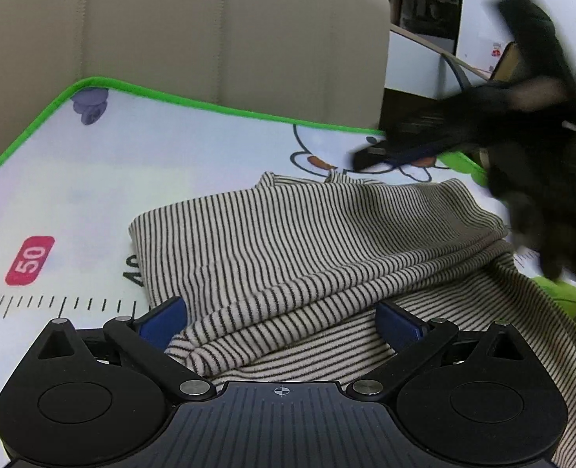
Q: Between the spot at column 320, row 32 and the spot at column 75, row 413, which is nearer the lens?
A: The spot at column 75, row 413.
Q: Roughly how far is the spot at column 75, row 188 from the spot at column 179, row 119 in the actual scene? A rough figure will do. Don't use digits.
A: Fifteen centimetres.
Q: So how far away from us is the spot at column 124, row 309 in this picture? A rough figure will do. Don't use digits.
A: Fifteen centimetres.
Q: What is the distance between the camera and the spot at column 179, row 119? A rough figure will do. Don't use digits.
A: Thirty-one centimetres.
Q: Find the distance between the spot at column 358, row 30 and the camera. A rough figure will do. Don't use digits.
A: Forty centimetres.
Q: Tell me if the spot at column 329, row 117 is farther away than the spot at column 75, row 188.
A: Yes.
